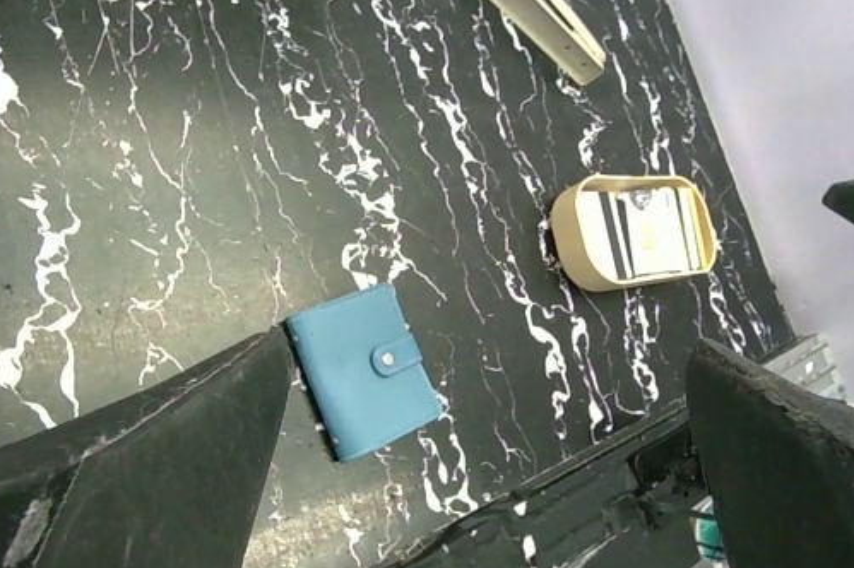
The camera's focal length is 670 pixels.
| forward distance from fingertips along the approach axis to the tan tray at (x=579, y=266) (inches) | 11.7 |
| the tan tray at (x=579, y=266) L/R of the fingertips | right |
